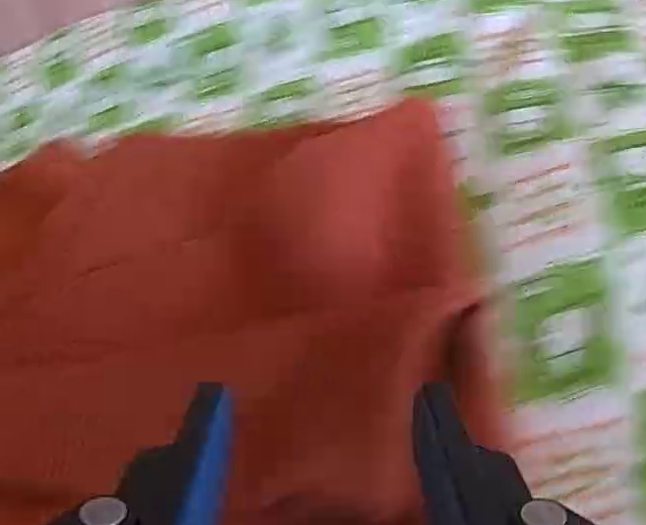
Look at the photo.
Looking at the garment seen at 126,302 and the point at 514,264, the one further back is the garment seen at 126,302.
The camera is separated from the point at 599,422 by 171 millimeters.
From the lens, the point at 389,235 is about 222 millimeters away.
